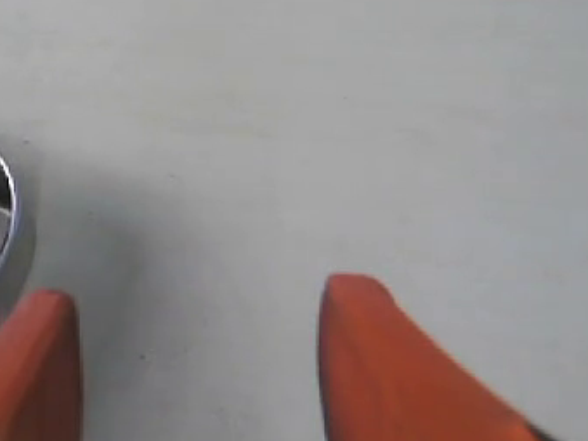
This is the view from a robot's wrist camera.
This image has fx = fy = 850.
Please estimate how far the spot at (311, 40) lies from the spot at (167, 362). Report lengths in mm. Roughly 173 millimetres in a straight line.
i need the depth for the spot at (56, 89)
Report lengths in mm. Roughly 426 millimetres.
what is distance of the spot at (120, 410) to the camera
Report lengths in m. That's 0.382 metres.
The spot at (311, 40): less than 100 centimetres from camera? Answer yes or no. Yes
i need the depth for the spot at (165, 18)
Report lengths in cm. 43.7 centimetres.
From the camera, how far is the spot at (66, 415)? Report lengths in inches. It's 4.3 inches away.
